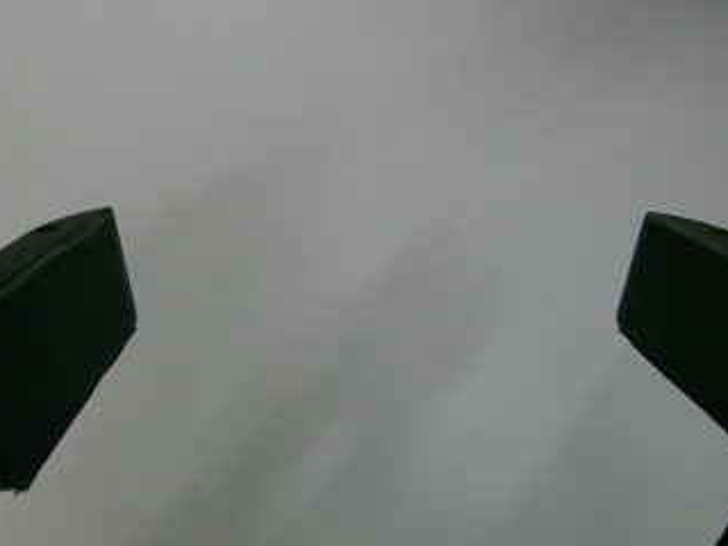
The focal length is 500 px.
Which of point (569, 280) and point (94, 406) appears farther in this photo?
point (569, 280)

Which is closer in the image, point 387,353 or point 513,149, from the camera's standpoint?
point 387,353

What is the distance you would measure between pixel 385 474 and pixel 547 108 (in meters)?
0.170

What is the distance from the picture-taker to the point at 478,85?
0.743ft

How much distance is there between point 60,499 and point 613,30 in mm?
303

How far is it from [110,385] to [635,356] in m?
0.180

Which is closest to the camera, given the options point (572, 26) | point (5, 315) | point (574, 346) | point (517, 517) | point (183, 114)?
point (5, 315)

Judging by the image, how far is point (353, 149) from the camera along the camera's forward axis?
0.207m

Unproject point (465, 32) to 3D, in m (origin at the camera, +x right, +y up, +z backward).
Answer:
(0.049, 0.116, -0.240)

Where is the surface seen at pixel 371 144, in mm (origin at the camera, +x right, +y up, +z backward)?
(3, 54, -209)

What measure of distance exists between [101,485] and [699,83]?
0.296 m

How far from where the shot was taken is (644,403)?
0.551ft

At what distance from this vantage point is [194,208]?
19.1cm

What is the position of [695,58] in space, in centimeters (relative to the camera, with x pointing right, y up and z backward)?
(15.9, 10.4, -24.1)

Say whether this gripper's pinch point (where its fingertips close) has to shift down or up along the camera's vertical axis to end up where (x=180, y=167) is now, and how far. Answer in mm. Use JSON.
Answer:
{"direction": "up", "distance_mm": 39}

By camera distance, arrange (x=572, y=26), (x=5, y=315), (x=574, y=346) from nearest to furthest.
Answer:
1. (x=5, y=315)
2. (x=574, y=346)
3. (x=572, y=26)

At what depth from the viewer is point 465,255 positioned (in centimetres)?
18.8

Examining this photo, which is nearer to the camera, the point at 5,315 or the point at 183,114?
the point at 5,315

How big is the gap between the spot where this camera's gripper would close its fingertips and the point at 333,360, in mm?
70

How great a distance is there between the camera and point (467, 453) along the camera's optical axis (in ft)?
0.517

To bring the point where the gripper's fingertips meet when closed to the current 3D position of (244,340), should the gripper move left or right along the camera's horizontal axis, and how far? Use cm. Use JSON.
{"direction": "left", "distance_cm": 4.3}

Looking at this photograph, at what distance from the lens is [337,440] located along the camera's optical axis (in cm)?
15.7

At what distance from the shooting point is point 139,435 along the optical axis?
0.154 metres

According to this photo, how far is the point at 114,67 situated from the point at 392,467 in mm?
209

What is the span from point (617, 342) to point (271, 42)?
0.197 m

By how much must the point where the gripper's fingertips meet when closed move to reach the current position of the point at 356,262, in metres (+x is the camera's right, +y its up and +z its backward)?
(-0.004, -0.001, -0.077)

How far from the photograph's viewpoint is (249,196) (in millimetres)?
195
